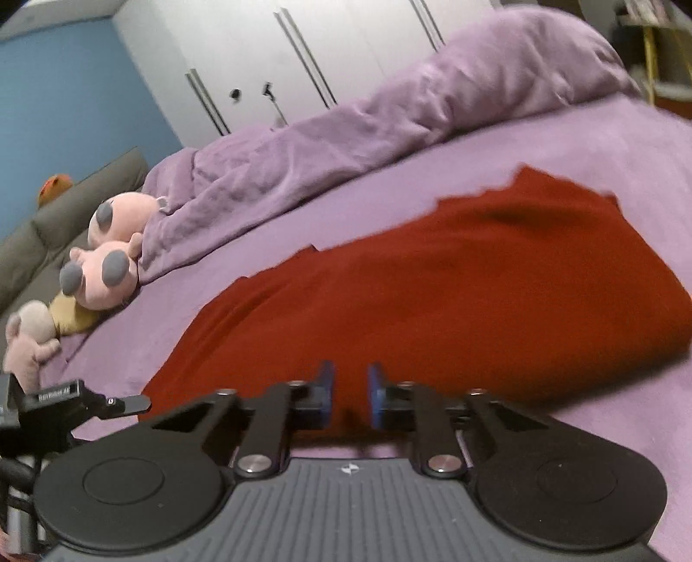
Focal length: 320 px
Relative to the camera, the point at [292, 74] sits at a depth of 175.2 cm.
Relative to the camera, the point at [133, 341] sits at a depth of 53.8 cm.
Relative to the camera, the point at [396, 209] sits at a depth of 42.0 cm.
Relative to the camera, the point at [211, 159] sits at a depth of 100.4 cm.
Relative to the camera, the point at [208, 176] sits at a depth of 100.0 cm.
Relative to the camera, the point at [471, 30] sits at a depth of 46.0 cm.
